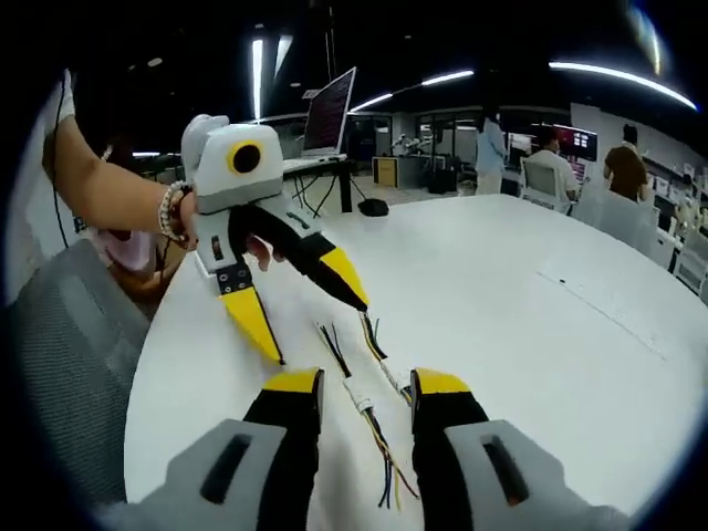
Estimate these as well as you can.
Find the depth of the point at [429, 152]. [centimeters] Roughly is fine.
478 cm from the camera.
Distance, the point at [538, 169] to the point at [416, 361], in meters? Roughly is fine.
About 2.17 m.
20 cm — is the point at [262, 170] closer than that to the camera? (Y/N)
Y
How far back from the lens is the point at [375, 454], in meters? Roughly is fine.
Looks like 0.12 m.
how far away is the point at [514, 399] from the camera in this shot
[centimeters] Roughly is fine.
Somewhere near 14 cm.
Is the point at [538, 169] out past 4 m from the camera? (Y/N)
N
